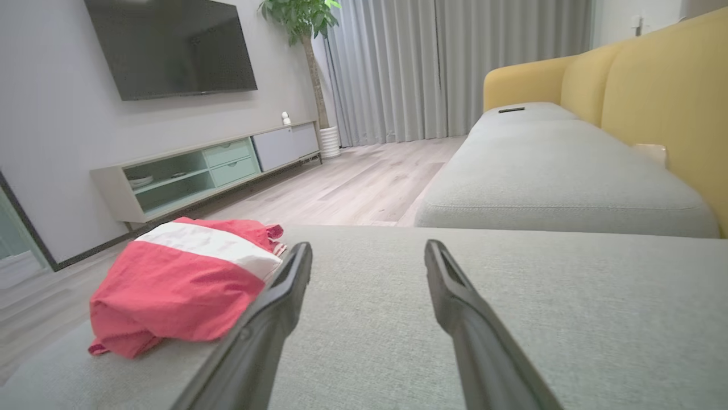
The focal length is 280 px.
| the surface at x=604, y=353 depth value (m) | 0.2 |
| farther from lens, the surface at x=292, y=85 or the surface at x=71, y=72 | surface at x=292, y=85 |
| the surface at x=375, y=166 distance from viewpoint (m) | 2.7 |
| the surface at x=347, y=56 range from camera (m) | 3.8 |
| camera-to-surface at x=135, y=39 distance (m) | 1.8 |
